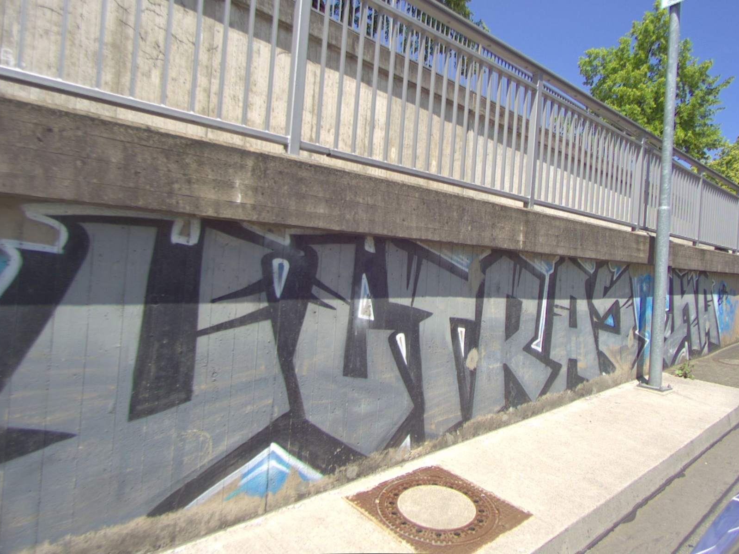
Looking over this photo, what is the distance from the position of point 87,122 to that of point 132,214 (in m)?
0.39

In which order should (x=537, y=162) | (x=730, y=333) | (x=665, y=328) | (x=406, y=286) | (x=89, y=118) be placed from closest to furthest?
1. (x=89, y=118)
2. (x=406, y=286)
3. (x=537, y=162)
4. (x=665, y=328)
5. (x=730, y=333)

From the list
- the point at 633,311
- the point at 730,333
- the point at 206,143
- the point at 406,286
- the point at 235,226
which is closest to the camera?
the point at 206,143

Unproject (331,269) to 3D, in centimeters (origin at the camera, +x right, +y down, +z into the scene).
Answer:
(-22, -4, 271)

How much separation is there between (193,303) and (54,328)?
0.55m

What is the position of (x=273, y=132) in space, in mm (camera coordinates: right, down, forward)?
(-518, -749, 2474)

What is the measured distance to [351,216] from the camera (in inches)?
105

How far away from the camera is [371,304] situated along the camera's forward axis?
2.89 metres

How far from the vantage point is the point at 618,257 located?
16.2 ft

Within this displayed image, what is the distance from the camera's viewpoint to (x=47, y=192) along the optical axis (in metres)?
1.75

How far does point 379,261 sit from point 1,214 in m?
1.87

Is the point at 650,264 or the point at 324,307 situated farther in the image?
the point at 650,264

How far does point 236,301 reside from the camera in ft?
7.73

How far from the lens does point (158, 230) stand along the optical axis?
2.09 metres

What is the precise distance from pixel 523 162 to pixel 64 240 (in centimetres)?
347

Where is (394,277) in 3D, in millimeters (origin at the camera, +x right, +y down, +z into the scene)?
(165, 4, 3018)

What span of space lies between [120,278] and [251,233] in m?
0.64

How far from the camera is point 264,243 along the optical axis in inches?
96.3

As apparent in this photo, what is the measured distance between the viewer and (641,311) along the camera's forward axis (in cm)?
562

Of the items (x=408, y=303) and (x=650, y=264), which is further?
(x=650, y=264)

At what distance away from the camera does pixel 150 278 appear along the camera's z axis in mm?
2076

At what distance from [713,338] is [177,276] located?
853cm

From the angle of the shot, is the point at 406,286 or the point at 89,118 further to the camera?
the point at 406,286
